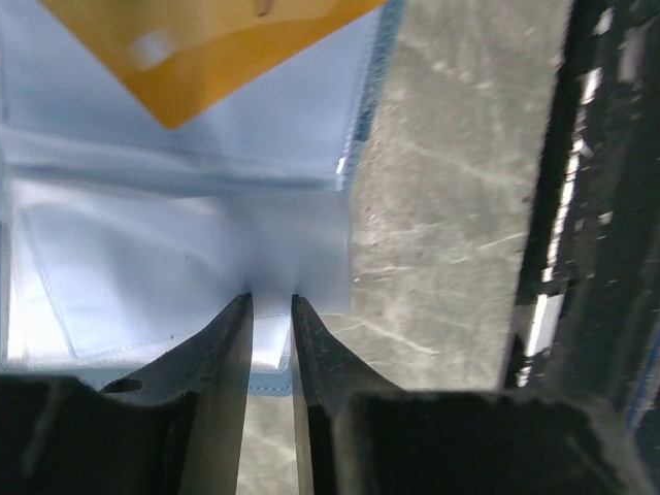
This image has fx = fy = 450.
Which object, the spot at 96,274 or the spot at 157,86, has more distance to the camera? spot at 96,274
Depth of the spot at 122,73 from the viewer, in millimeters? 113
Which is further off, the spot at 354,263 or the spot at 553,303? spot at 553,303
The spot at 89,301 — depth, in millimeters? 140
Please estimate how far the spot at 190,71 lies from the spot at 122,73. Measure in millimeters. 18
